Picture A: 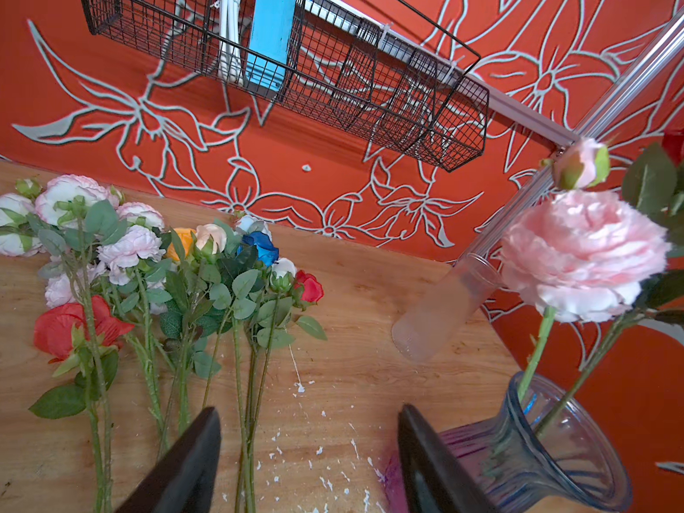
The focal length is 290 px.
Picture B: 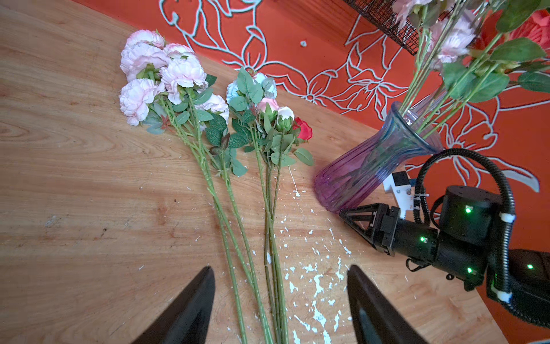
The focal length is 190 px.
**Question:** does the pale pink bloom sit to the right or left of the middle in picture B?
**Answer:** left

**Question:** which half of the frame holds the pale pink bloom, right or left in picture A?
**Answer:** right

